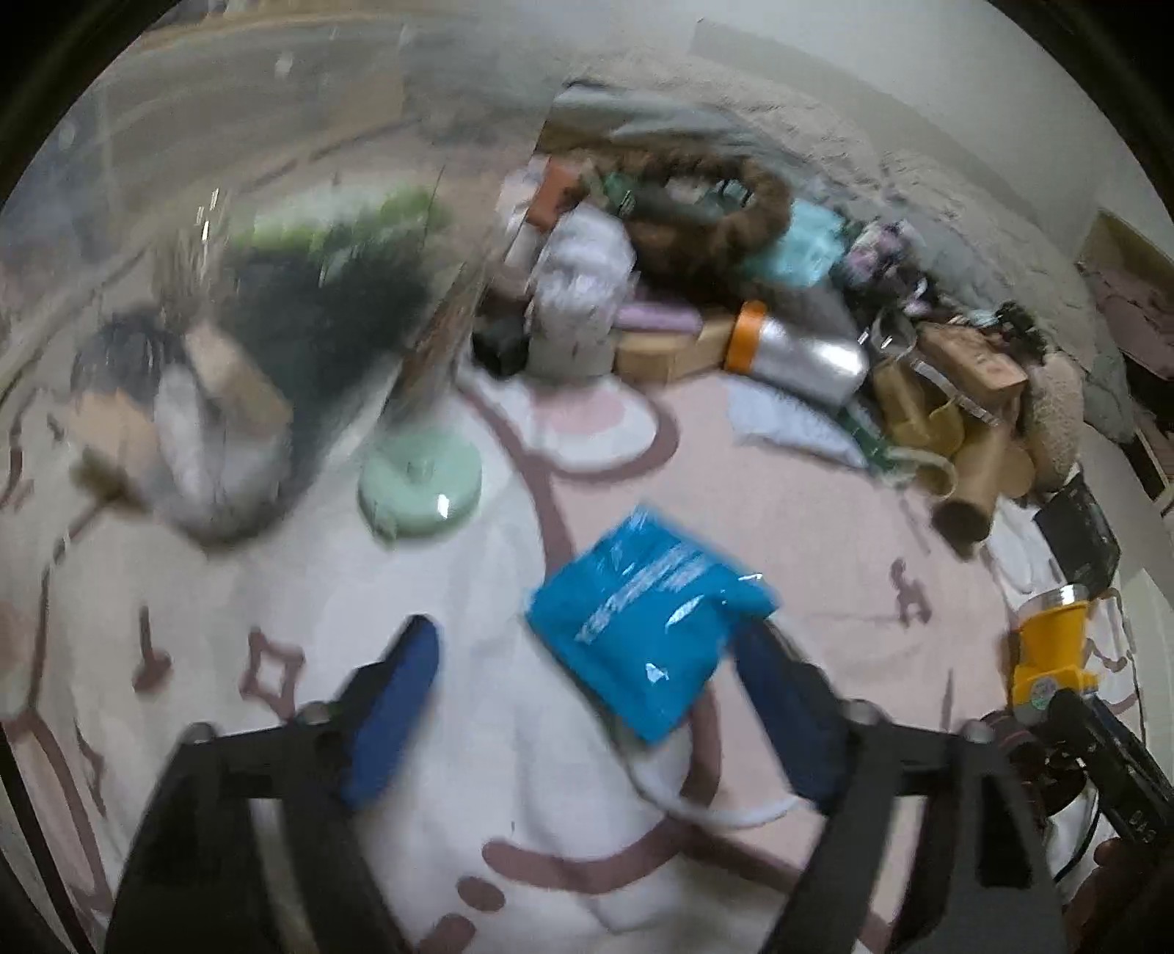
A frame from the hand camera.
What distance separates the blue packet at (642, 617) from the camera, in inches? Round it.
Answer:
Estimated at 5 in.
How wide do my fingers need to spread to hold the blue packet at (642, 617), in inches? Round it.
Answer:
2 in, roughly.
